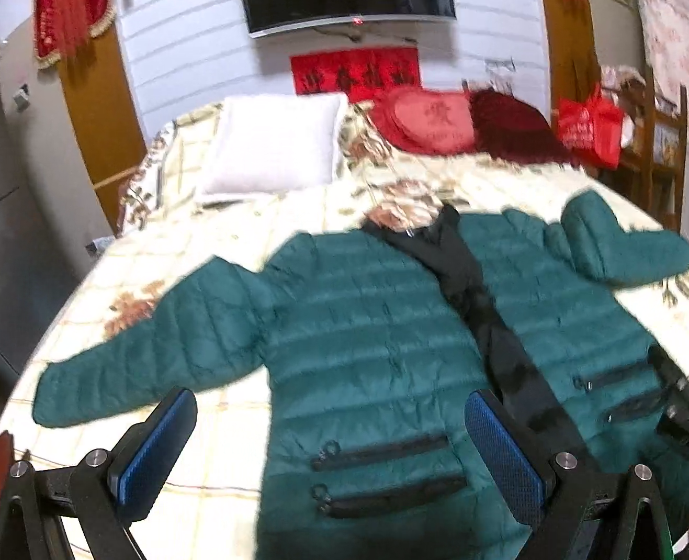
[request] Distance of the surface at column 335, row 446 relative to the surface at column 445, row 511?
Options: 3.9in | 11.8in | 8.1in | 5.6in
[reply] 3.9in
[request] What distance separates the surface at column 445, row 511 from the camera?
Options: 6.5in | 3.6in
[reply] 6.5in
[request] Please give distance of the surface at column 303, row 151 from the surface at column 448, row 128.
Options: 39.1in | 22.6in
[reply] 22.6in
